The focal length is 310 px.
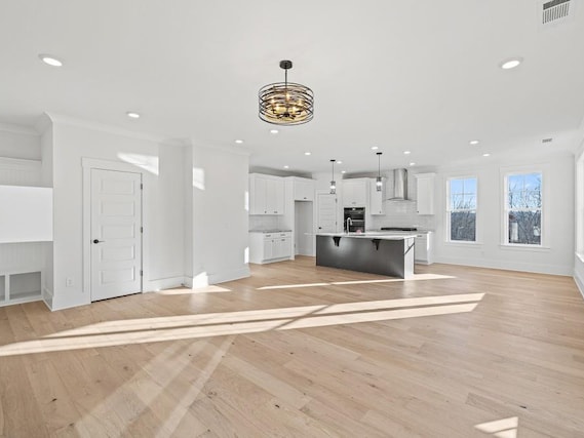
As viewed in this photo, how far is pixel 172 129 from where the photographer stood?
4943 millimetres

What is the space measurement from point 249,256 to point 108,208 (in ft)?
13.8

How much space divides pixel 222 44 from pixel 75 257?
12.7 ft

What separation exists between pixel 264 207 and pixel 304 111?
5873 mm

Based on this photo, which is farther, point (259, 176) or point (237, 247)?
point (259, 176)

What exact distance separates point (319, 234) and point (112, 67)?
18.5ft

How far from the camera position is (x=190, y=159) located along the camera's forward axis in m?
5.63

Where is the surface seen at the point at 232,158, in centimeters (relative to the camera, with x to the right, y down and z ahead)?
(-118, -121, 617)

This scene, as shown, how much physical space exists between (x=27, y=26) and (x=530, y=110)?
17.3 ft

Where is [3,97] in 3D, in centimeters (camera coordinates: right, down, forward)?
(-335, -141, 369)

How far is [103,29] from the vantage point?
7.61 feet

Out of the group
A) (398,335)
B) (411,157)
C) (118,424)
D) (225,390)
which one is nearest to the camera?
(118,424)

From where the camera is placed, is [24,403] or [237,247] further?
[237,247]

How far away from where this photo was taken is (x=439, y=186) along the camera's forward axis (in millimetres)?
8156

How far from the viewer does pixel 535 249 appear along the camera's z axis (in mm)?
6671

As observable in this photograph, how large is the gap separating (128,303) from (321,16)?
15.1 ft

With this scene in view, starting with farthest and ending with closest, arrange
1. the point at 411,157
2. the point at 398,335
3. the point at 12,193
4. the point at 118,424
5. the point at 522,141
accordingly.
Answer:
the point at 411,157 → the point at 522,141 → the point at 12,193 → the point at 398,335 → the point at 118,424

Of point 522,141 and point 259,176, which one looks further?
point 259,176

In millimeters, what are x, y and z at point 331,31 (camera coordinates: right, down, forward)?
(295, -1402, 2267)

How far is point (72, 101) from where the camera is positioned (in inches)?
148

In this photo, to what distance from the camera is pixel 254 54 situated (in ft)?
8.57

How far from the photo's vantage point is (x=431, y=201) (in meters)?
8.06

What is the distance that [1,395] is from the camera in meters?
2.35
